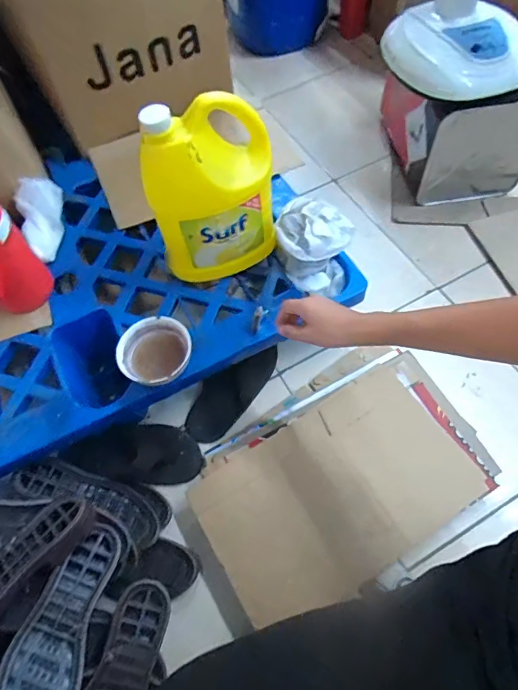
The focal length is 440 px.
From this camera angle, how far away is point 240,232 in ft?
2.390

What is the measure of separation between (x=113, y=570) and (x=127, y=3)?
3.146 feet

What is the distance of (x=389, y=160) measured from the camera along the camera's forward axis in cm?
121.2

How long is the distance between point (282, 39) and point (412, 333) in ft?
4.694

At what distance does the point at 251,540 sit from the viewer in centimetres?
67.3

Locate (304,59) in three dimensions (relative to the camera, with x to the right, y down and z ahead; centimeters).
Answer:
(14.1, -88.0, 134.9)

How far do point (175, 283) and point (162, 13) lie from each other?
529 mm

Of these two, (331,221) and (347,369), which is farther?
(347,369)

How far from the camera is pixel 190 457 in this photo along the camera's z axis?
79.6cm

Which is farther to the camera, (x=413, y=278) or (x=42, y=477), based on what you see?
(x=413, y=278)

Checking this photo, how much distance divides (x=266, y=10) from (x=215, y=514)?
61.13 inches

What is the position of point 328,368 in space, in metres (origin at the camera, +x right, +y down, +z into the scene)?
(0.139, 0.046, 0.876)

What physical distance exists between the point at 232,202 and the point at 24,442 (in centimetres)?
49.3

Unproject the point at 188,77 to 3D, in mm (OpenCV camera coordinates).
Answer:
(-154, -583, 953)

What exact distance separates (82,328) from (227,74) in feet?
2.230

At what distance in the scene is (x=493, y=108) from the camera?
843mm

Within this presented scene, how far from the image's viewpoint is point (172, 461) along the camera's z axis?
78.3cm

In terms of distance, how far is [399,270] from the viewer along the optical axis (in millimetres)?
1013

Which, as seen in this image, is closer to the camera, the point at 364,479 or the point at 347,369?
the point at 364,479

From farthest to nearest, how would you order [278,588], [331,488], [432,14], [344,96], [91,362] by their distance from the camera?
1. [344,96]
2. [432,14]
3. [91,362]
4. [331,488]
5. [278,588]

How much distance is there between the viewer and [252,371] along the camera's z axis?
841mm

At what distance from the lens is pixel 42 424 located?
2.281ft

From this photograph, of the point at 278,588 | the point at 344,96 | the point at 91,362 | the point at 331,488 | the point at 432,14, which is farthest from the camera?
the point at 344,96
